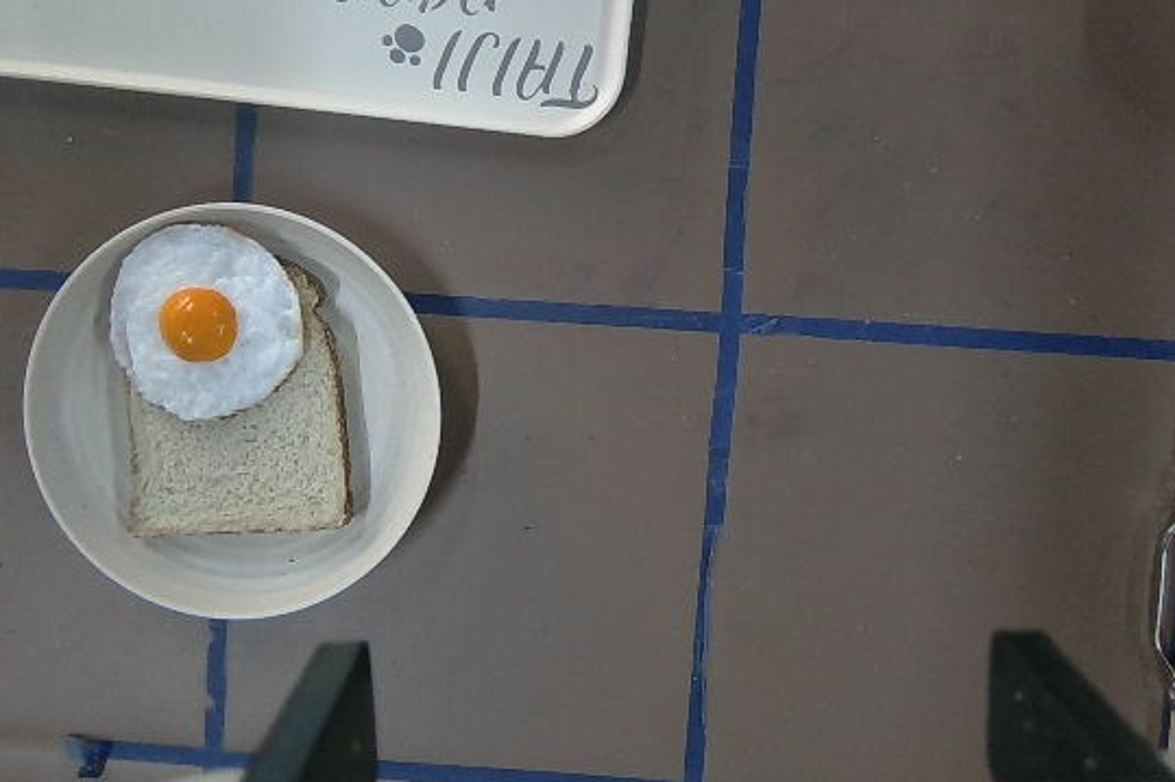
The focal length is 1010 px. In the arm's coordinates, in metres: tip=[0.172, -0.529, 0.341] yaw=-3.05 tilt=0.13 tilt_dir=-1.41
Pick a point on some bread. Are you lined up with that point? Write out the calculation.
Bread: at (258, 469)
Where the gripper would land: (634, 422)
Gap right in the image ≈ -0.181 m
Gap up in the image ≈ -0.015 m
Image right, in the arm's axes = (cos(yaw), sin(yaw)) = (cos(-3.05), sin(-3.05)) = (-0.996, -0.091)
Image up, in the arm's axes = (-sin(yaw), cos(yaw)) = (0.091, -0.996)
Move = gap right × image right + gap up × image up = -0.181 × (-0.996, -0.091) + (-0.015) × (0.091, -0.996) = (0.179, 0.031) m
Goal = tip + move = (0.172, -0.529) + (0.179, 0.031) = (0.351, -0.498) m
Distance to move = √(0.179² + 0.031²) = 0.182 m
Lined up (within 0.02 m)? 0.182 ≥ 0.02, so no
